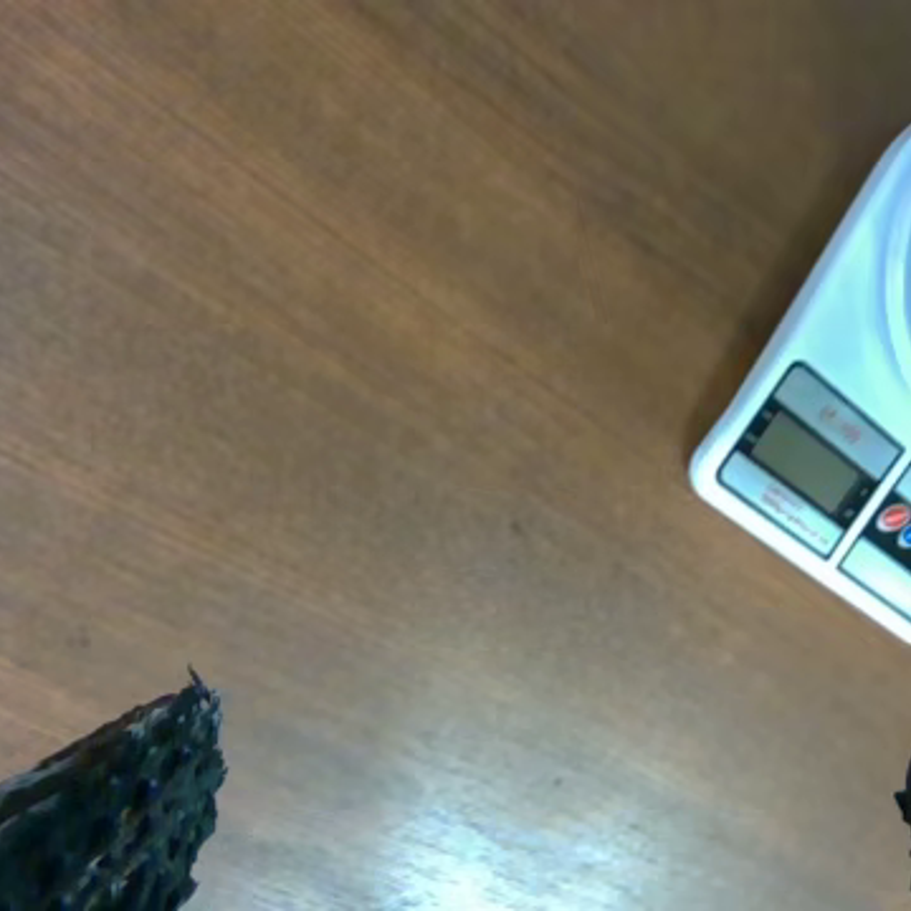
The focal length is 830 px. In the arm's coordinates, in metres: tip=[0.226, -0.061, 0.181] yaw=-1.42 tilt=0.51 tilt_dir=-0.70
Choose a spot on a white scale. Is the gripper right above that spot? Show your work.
White scale: pixel (838, 464)
Where the gripper would land: (346, 488)
Gap right in the picture ~ 0.186 m
Gap up in the picture ~ 0.002 m
Picture right, in the arm's axes = (cos(yaw), sin(yaw)) = (cos(-1.42), sin(-1.42)) = (0.150, -0.989)
Picture up, in the arm's axes = (-sin(yaw), cos(yaw)) = (0.989, 0.150)
Move = gap right * picture right + gap up * picture up = 0.186 * (0.150, -0.989) + 0.002 * (0.989, 0.150) = (0.030, -0.184) m
Target = tip + move = (0.226, -0.061) + (0.030, -0.184) = (0.256, -0.245) m
Distance to move = sqrt(0.030**2 + (-0.184)**2) = 0.186 m
Lined up (within 0.02 m)? 0.186 >= 0.02, so no
